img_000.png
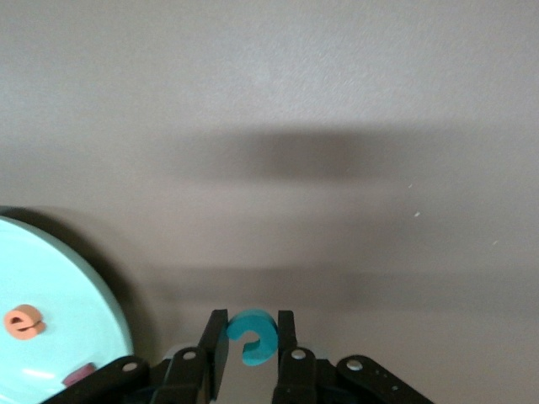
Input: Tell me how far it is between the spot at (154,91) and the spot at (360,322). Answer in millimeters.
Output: 194
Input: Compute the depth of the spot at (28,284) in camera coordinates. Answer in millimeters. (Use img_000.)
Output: 235
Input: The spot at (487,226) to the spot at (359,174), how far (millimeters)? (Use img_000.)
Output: 81
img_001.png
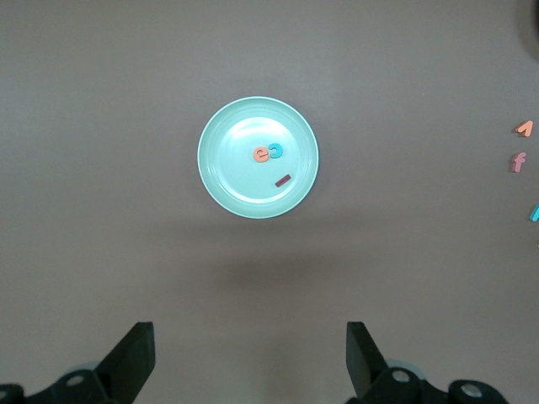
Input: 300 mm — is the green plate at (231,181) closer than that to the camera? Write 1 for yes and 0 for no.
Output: 0
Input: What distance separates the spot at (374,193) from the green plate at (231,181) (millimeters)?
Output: 248
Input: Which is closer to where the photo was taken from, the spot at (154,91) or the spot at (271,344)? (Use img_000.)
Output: spot at (271,344)
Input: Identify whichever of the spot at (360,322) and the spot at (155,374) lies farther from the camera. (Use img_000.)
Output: spot at (360,322)
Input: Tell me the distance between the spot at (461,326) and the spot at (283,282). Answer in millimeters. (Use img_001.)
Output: 347
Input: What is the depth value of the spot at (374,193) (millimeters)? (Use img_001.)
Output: 565
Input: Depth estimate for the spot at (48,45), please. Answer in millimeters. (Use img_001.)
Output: 527
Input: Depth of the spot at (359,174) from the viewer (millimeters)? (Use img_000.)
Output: 189
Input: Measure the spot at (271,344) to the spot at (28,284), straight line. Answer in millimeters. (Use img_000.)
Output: 198
